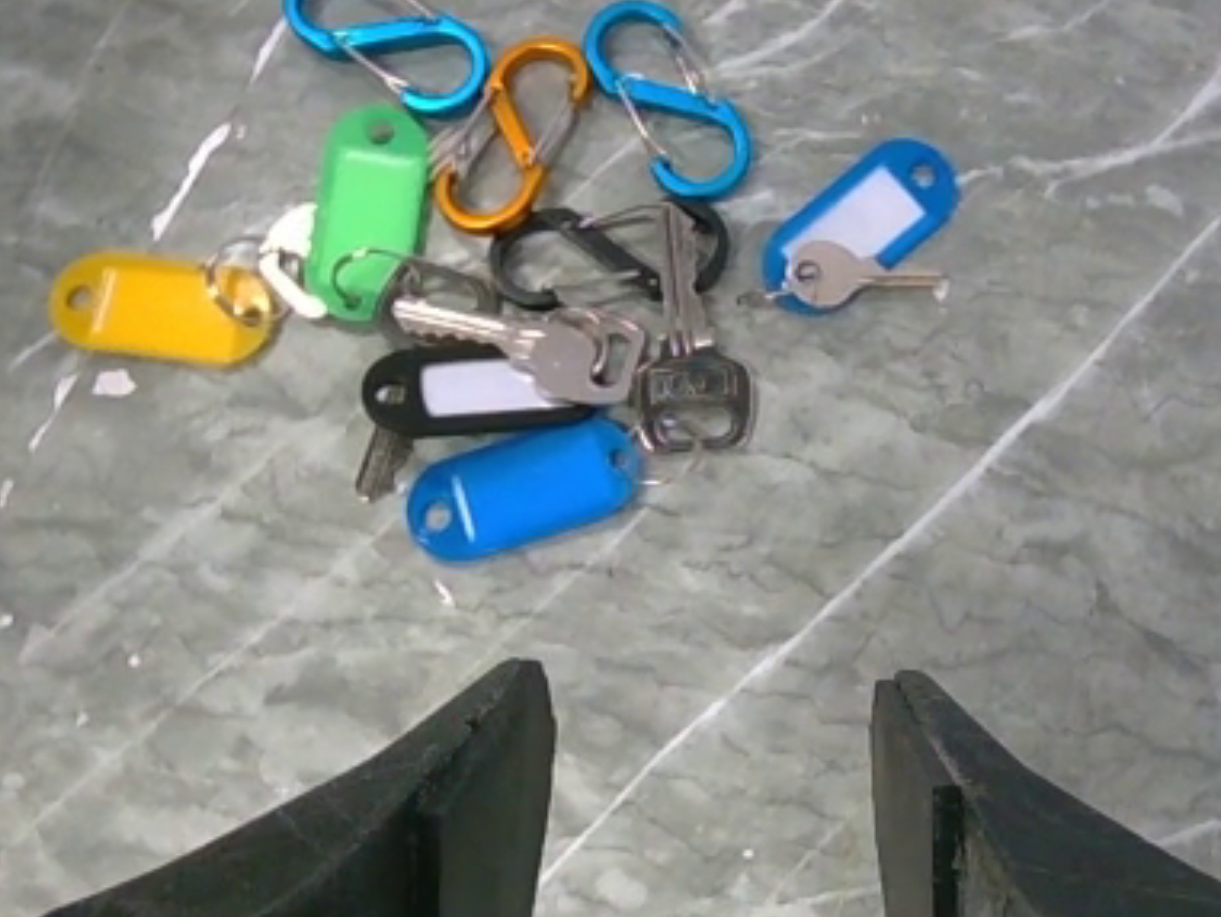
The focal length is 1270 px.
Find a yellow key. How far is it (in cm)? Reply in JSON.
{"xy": [126, 306], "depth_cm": 26.8}
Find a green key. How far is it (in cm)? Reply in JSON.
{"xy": [373, 161], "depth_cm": 27.3}
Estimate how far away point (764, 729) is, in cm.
25.2
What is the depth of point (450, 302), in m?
0.271
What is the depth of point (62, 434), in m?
0.265
